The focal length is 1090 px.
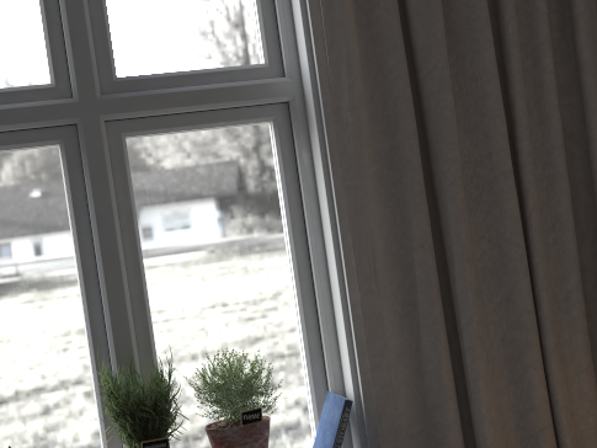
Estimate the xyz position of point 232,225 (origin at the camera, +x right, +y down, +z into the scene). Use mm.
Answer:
(-163, 5, 2677)

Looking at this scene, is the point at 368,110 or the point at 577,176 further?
the point at 577,176

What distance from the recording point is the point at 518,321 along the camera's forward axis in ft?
8.48

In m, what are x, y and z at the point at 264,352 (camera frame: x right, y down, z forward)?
(-0.09, 0.32, 2.68)

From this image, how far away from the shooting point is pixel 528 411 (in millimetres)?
2576

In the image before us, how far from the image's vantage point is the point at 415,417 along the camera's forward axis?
2.55 metres

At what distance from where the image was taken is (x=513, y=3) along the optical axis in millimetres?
2642

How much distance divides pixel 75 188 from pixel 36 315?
0.31 m

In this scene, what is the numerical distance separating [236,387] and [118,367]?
276 mm

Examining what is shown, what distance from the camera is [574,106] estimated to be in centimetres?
273

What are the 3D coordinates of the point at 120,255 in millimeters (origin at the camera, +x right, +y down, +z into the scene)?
(-418, 74, 2547)

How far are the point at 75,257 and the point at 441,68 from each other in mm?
959

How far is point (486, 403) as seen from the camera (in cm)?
251

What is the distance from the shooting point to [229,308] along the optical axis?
8.74 feet

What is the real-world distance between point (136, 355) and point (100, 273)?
0.68 feet

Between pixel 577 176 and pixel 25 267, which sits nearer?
pixel 25 267

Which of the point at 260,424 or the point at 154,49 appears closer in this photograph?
the point at 260,424

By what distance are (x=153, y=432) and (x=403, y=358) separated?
605mm

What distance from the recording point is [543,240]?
2.63 m

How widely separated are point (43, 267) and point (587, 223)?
1.33 metres

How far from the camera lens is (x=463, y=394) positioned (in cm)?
260
